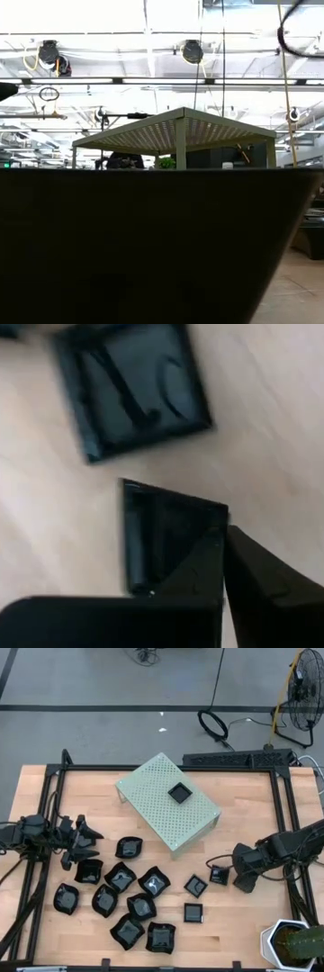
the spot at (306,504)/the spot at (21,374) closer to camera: spot at (306,504)
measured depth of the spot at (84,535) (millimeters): 170
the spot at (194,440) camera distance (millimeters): 143
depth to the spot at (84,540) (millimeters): 171
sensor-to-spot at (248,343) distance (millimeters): 128
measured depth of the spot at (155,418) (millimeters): 143
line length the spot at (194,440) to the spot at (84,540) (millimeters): 85
